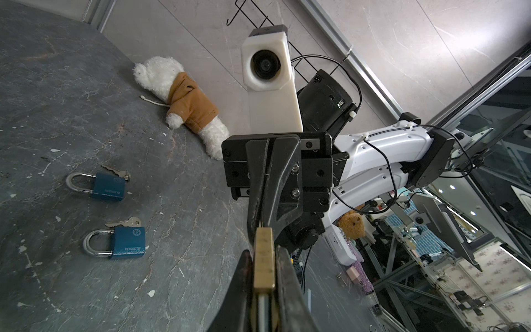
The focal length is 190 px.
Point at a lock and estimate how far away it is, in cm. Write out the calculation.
Location: (109, 184)
Edges: (93, 197), (97, 173)
Apparent size = sqrt((97 - 93)^2 + (197 - 173)^2) = 24 px
True size ≈ 3.3 cm
Distance from the camera = focal length * true size / apparent size = 190 * 3.3 / 24 = 26.1 cm
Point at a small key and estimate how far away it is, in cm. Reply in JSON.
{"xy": [133, 222], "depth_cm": 26.9}
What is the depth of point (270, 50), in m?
0.124
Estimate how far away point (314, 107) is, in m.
0.230
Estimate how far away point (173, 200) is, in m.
0.345
